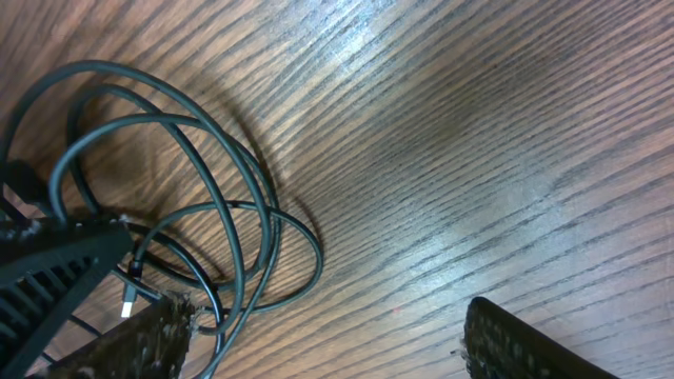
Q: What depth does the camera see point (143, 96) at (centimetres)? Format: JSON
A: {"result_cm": 15.2}
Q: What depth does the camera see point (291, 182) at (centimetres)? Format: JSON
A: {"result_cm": 15.5}
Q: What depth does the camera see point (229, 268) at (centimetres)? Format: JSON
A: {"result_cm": 18.5}
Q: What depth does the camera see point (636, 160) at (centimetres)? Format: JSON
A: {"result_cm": 12.2}
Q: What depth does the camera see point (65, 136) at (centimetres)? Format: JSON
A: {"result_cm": 17.0}
